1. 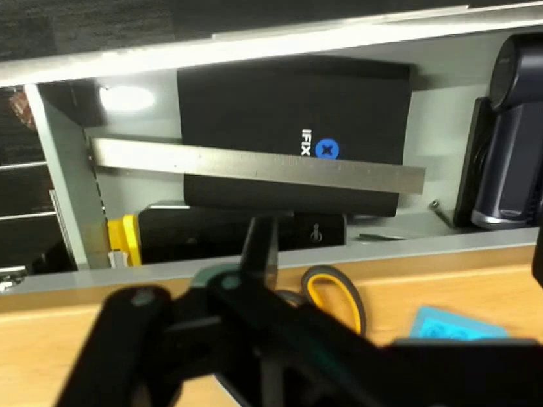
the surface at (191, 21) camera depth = 1263 millimeters.
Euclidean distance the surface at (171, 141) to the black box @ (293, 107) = 119 millimeters.
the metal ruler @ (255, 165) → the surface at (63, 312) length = 190 millimeters.
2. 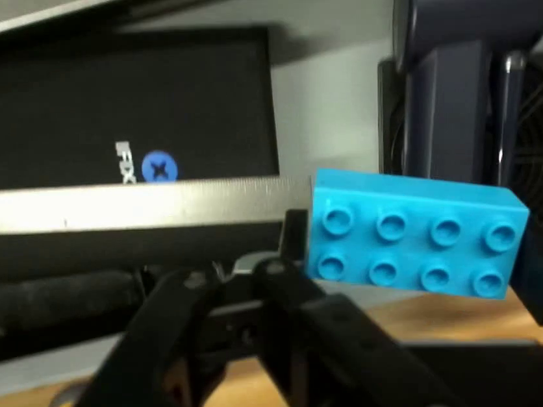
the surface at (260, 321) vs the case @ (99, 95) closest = The surface at (260, 321).
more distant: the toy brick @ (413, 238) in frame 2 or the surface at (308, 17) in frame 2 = The surface at (308, 17) in frame 2.
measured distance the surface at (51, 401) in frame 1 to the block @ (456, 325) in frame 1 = 308 millimeters.
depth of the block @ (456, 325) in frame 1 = 316 millimeters.
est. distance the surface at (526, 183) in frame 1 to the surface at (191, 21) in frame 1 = 1066 millimeters.
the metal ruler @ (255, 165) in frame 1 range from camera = 432 millimeters.
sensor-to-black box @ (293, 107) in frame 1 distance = 414 millimeters.
